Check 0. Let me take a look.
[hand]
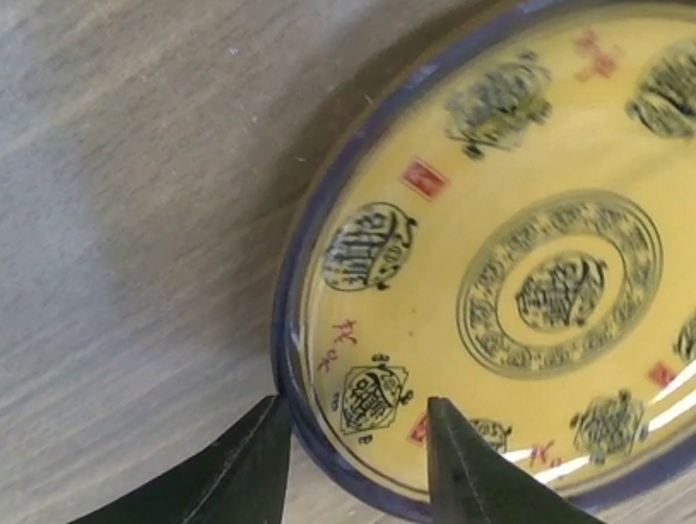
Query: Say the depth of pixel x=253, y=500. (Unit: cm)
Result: ~10.7 centimetres
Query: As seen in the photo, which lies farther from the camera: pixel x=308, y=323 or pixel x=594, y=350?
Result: pixel x=594, y=350
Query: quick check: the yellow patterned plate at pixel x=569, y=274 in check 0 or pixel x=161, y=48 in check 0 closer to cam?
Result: pixel x=161, y=48 in check 0
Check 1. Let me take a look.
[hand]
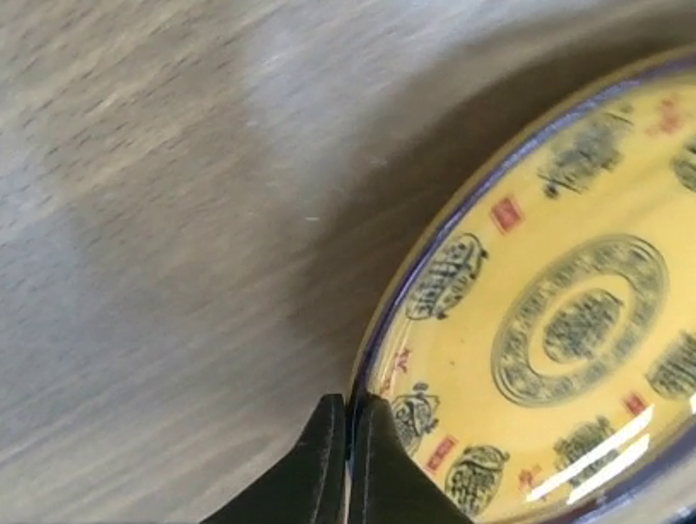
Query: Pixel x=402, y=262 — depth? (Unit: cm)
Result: ~15.0 centimetres
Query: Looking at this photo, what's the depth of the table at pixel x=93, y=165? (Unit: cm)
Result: ~12.5 centimetres
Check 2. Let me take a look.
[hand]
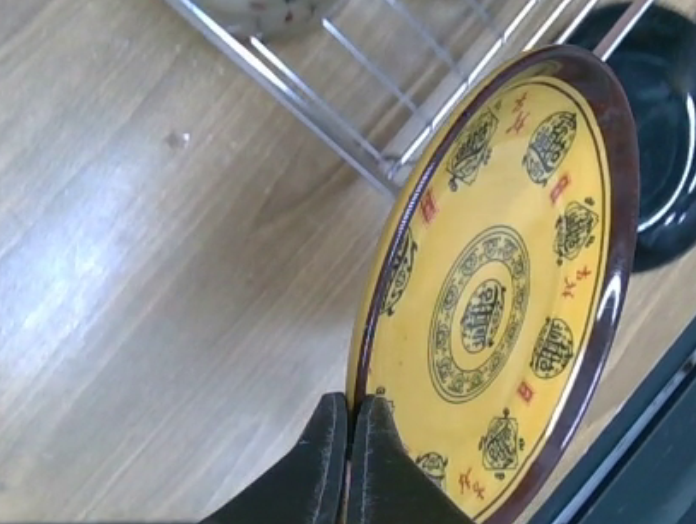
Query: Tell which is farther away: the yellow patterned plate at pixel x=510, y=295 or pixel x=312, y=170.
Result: pixel x=312, y=170
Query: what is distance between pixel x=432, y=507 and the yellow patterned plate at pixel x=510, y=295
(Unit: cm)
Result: ~13.9 centimetres
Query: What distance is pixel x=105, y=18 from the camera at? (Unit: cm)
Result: ~32.9 centimetres
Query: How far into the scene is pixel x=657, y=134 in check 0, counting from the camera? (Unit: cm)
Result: ~15.0 centimetres
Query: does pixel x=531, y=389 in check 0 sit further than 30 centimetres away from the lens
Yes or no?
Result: no
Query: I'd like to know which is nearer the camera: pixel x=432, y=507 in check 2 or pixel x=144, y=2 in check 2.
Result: pixel x=432, y=507 in check 2
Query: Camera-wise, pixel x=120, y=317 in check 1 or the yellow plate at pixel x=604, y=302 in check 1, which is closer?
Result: pixel x=120, y=317 in check 1
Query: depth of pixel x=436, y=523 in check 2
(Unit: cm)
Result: ~7.7 centimetres
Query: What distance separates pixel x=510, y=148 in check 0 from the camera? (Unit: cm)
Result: ~14.4 centimetres
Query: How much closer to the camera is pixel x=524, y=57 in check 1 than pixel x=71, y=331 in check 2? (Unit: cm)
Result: 19.9 centimetres
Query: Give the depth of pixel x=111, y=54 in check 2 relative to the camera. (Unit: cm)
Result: ~33.1 centimetres
